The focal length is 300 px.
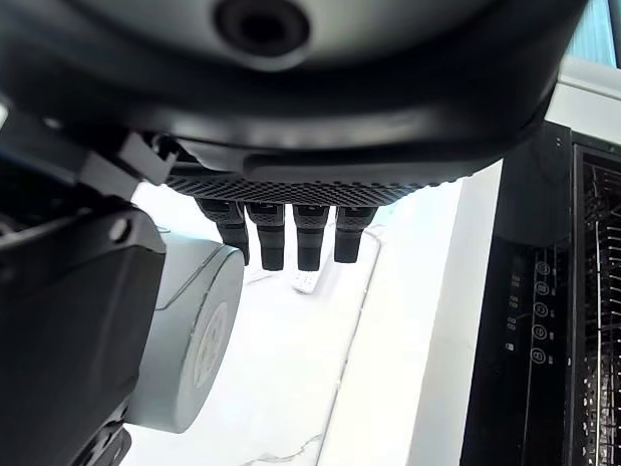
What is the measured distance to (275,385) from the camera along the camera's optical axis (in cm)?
49.1

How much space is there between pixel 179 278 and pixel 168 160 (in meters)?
0.06

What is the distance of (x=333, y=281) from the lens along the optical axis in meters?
0.55

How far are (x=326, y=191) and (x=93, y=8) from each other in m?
0.06

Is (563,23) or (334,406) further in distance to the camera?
(334,406)

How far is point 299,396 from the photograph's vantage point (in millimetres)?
486

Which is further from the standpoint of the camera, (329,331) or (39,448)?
(329,331)

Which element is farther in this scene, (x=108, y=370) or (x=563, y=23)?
(x=108, y=370)

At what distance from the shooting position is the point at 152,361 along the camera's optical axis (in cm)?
9.7

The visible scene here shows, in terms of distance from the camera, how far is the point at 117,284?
0.06 meters

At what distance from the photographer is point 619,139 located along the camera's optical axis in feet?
1.25

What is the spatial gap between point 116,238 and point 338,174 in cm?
4.7

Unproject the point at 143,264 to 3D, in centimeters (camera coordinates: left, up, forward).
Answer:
(3.8, -0.7, 6.8)

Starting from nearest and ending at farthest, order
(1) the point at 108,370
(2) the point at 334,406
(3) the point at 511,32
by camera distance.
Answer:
1. (3) the point at 511,32
2. (1) the point at 108,370
3. (2) the point at 334,406

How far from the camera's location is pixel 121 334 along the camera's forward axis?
0.217ft

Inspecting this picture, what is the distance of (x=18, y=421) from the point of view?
0.05 metres

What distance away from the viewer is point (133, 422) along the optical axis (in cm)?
9.8

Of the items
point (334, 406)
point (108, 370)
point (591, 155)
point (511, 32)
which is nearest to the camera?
point (511, 32)

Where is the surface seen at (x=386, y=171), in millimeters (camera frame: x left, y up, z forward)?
(-16, 13, 65)

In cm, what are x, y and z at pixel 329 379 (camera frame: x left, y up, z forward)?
(-3.1, -24.2, 49.0)

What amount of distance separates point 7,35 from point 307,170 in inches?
2.00

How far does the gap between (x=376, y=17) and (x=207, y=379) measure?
14.0cm
